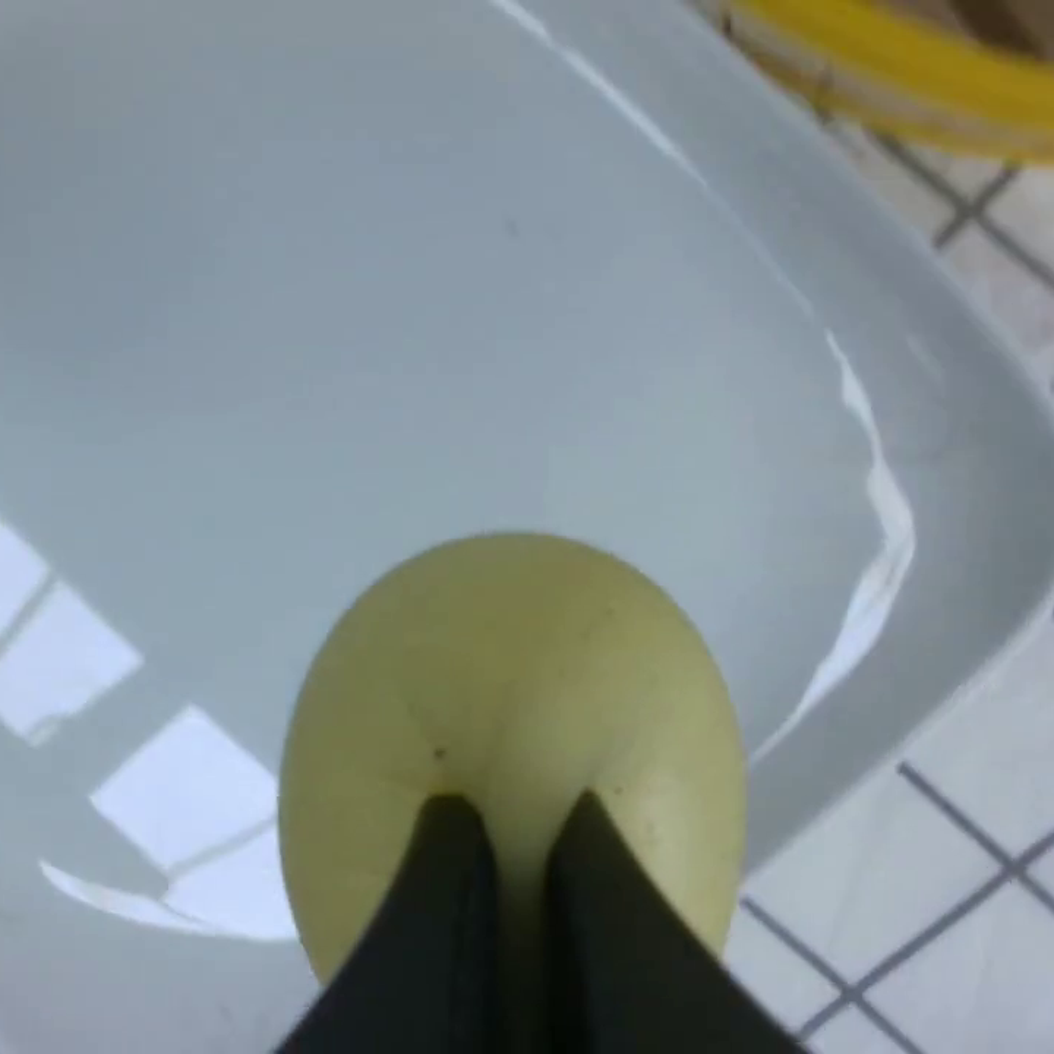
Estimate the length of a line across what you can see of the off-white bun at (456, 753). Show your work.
Real size: about 4.5 cm
Edge pixels: (283, 767), (739, 731)
Size in pixels = sqrt((739 - 283)^2 + (767 - 731)^2) = 457 px
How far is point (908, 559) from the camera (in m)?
0.25
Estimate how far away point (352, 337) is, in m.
0.27
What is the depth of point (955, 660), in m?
0.25
